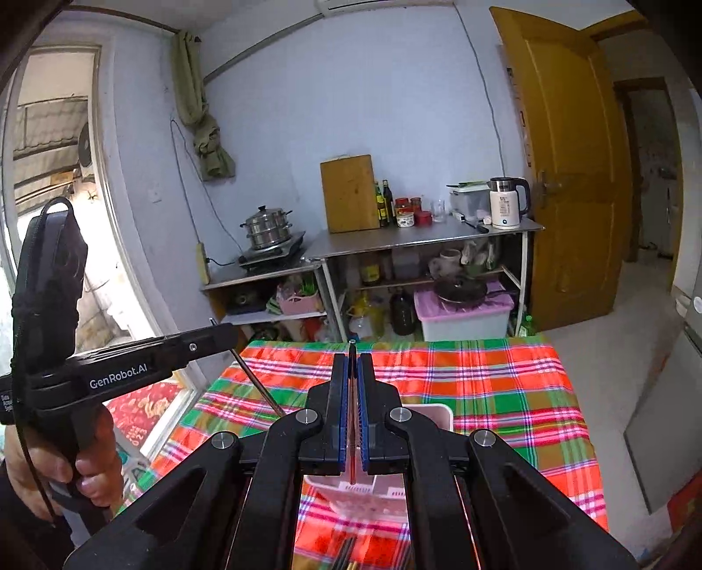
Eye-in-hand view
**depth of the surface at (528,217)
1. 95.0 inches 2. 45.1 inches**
2

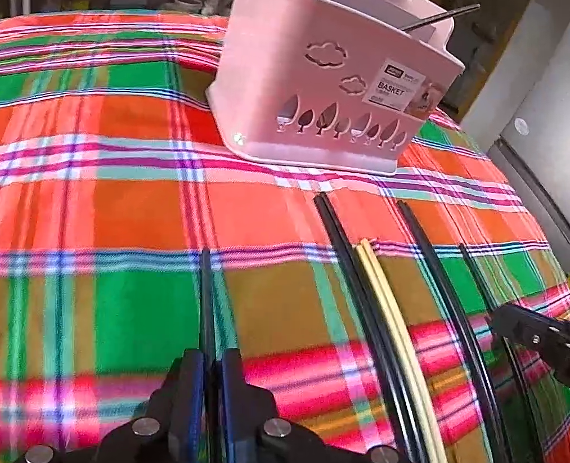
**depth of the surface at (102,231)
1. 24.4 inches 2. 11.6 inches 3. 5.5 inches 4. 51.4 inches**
3

